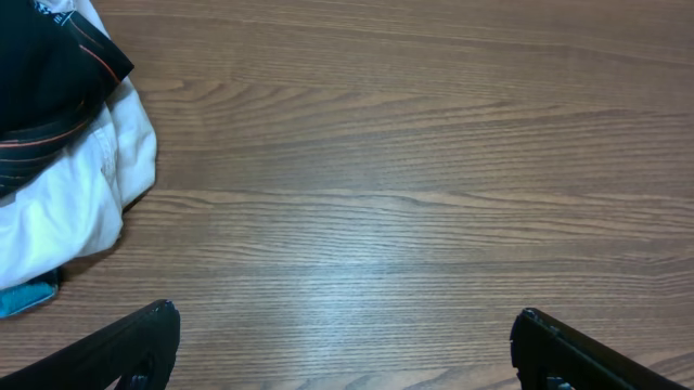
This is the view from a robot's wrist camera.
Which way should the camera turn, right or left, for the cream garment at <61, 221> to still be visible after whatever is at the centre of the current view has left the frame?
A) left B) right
A
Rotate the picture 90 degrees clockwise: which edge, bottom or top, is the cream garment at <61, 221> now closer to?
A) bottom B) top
B
